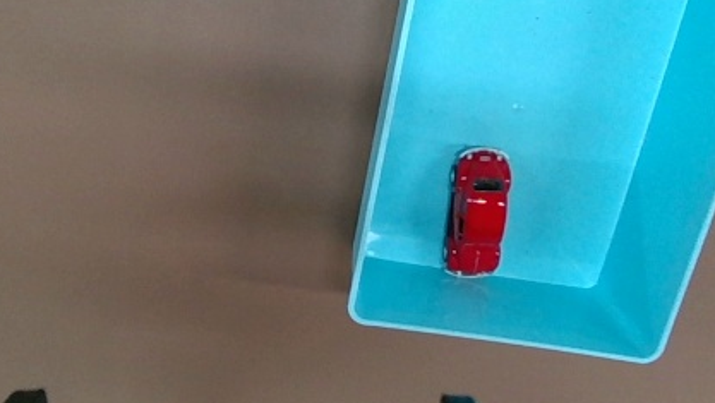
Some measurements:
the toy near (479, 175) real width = 0.045 meters
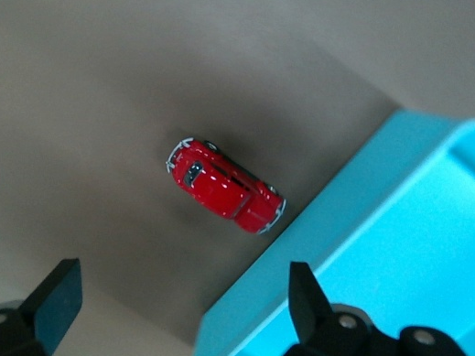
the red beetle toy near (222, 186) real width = 0.048 meters
